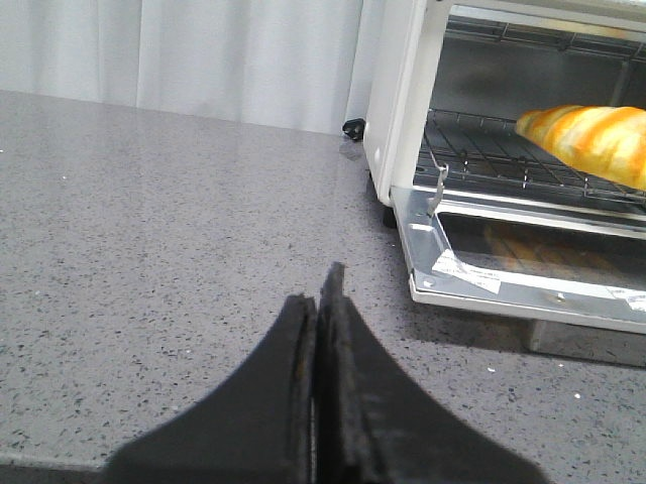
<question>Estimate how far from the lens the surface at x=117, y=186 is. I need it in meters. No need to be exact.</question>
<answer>Roughly 0.45 m.</answer>
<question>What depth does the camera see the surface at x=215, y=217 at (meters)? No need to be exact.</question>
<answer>Maybe 0.41 m.</answer>
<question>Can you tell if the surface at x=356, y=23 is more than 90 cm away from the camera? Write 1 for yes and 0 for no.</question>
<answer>0</answer>
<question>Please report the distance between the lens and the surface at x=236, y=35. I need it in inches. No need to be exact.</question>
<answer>Roughly 28 in.</answer>
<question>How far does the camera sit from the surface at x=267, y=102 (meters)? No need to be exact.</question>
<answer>It's about 0.76 m away.</answer>
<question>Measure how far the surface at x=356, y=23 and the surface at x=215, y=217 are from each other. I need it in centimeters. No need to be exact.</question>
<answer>Around 44 cm.</answer>
